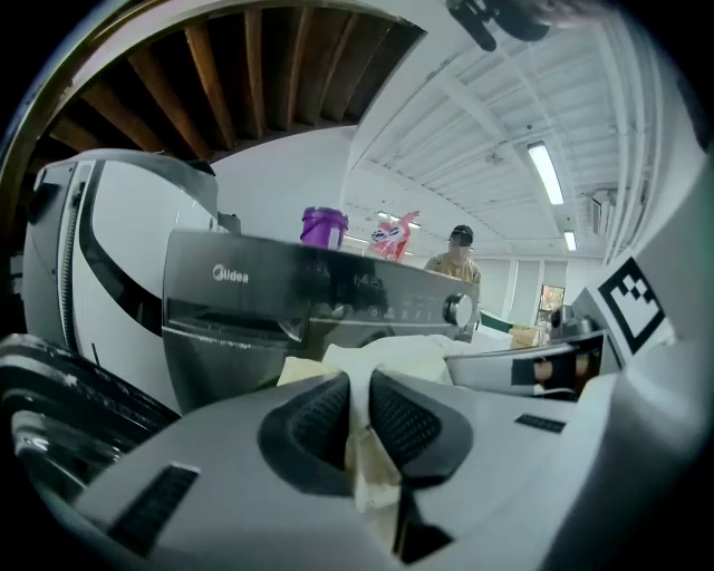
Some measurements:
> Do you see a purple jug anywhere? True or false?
True.
